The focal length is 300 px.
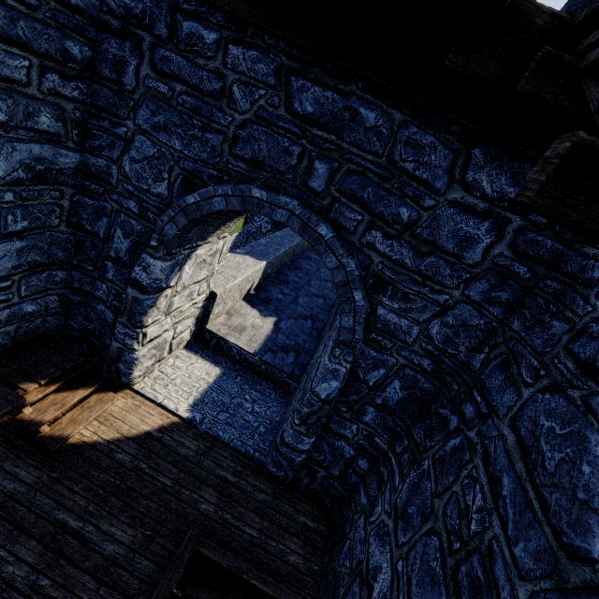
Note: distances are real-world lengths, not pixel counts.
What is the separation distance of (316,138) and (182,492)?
5.29 m

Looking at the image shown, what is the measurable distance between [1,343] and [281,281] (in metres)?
8.08

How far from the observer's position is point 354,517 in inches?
187

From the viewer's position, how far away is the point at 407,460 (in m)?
4.13

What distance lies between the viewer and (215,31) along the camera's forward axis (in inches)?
130

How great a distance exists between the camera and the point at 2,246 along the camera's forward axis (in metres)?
3.84

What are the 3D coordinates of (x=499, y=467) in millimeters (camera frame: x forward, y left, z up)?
(2660, -1775, -1492)

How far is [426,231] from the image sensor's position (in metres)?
3.47

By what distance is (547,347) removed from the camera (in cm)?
283

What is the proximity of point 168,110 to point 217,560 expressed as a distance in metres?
5.87

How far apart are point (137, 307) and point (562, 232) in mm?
5502

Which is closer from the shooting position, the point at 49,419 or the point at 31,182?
the point at 31,182

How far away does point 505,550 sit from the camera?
88.0 inches

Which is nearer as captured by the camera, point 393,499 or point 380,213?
point 380,213

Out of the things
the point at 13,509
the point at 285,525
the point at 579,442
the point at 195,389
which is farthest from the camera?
the point at 195,389

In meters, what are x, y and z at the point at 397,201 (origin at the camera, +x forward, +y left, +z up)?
(3.44, -1.12, 1.12)

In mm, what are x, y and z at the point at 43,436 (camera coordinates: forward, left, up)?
(4289, 3666, -1964)

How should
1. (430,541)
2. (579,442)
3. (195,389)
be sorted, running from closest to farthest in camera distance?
(579,442)
(430,541)
(195,389)

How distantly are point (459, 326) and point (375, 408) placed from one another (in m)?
1.72

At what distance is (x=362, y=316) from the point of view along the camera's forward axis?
3922 mm

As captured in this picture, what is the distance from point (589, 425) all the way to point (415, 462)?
225 cm

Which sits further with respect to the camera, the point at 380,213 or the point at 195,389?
the point at 195,389

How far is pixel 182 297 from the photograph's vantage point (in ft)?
18.4
